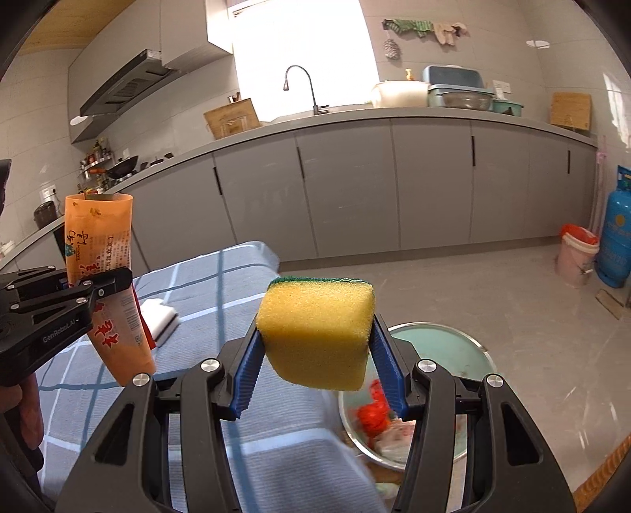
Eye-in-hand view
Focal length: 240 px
- Is the yellow sponge's width under 3 inches?
[a] No [b] Yes
- b
- Range to the yellow sponge?
[a] 9.0 inches [b] 3.7 inches [c] 5.8 inches
- b
